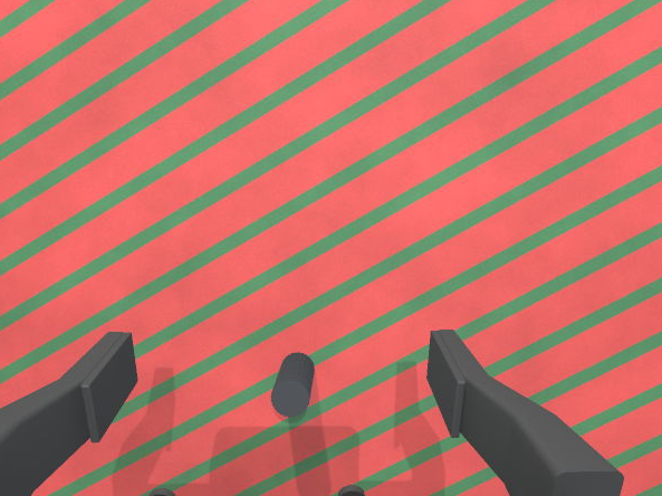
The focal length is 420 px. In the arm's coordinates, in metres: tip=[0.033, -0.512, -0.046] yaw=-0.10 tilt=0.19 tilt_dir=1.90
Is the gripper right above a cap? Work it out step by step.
Cap: at (294, 384)
Going straight down, the gripper lands at: (299, 310)
Gap right in the picture: about 0.001 m
Gap up in the picture: about -0.022 m
Picture right, in the arm's axes = (cos(yaw), sin(yaw)) = (cos(-0.10), sin(-0.10)) = (0.995, -0.100)
Picture up, in the arm's axes = (-sin(yaw), cos(yaw)) = (0.100, 0.995)
Move = gap right * picture right + gap up * picture up = 0.001 * (0.995, -0.100) + (-0.022) * (0.100, 0.995) = (-0.001, -0.022) m
New position = tip + move = (0.033, -0.512) + (-0.001, -0.022) = (0.032, -0.534) m
Length of the move = sqrt((-0.001)^2 + (-0.022)^2) = 0.022 m
Lined up (within 0.02 m)? 0.022 >= 0.02, so no
